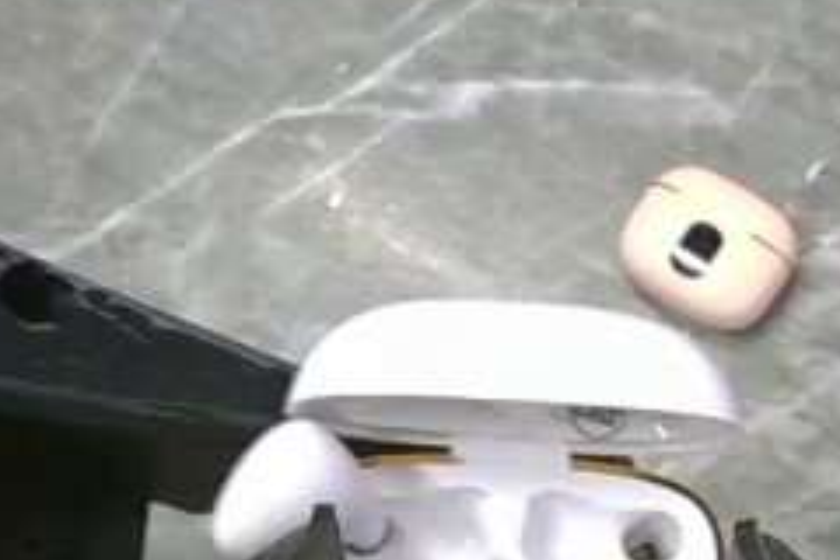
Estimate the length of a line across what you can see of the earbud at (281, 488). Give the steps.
Real size ≈ 1.6 cm
Endpoints: (223, 492), (366, 484)
Size in pixels = sqrt((366 - 223)^2 + (492 - 484)^2) = 143 px
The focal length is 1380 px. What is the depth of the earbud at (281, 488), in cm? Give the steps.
Depth = focal length * real size / size in pixels = 1380 * 1.6 / 143 = 15.4 cm
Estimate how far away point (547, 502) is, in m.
0.169
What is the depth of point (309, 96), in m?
0.486
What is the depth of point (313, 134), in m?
0.482
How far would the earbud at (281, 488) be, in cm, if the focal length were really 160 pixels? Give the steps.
Depth = focal length * real size / size in pixels = 160 * 1.6 / 143 = 1.8 cm
